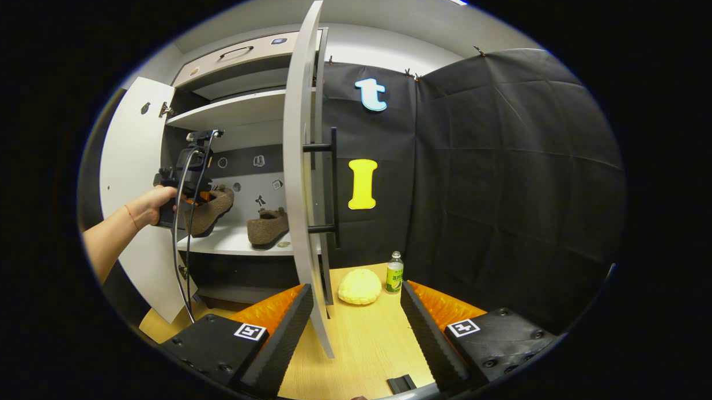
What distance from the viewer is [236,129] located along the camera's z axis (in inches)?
22.88

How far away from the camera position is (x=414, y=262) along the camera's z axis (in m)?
1.162

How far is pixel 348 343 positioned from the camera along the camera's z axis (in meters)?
0.392

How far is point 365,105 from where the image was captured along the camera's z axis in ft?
3.189

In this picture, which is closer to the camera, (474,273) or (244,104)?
(244,104)

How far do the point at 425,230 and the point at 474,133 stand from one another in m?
0.704

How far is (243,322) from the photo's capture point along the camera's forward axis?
0.069 metres

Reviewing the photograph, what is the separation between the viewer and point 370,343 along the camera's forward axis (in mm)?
398

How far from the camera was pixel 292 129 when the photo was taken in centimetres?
14.2

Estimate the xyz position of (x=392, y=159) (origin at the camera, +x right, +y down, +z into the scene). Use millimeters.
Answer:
(222, -278, 1084)

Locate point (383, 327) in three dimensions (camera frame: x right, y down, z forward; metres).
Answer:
(0.095, 0.489, 0.479)

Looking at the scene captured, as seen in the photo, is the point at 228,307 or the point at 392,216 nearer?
the point at 228,307

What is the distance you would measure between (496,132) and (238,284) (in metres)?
1.204

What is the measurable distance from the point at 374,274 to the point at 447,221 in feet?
1.689

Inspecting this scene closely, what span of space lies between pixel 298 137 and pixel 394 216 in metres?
1.069

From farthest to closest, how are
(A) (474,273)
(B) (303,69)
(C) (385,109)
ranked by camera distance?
(C) (385,109) > (A) (474,273) > (B) (303,69)

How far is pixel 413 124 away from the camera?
1082mm

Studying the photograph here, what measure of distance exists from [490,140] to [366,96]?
0.753m

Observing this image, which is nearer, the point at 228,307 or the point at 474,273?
the point at 228,307

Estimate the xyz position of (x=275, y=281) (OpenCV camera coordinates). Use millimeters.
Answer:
(-276, 313, 530)

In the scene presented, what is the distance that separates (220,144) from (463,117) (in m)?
1.119

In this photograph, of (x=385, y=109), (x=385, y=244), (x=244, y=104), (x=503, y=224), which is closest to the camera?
(x=244, y=104)

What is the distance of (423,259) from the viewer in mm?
1086
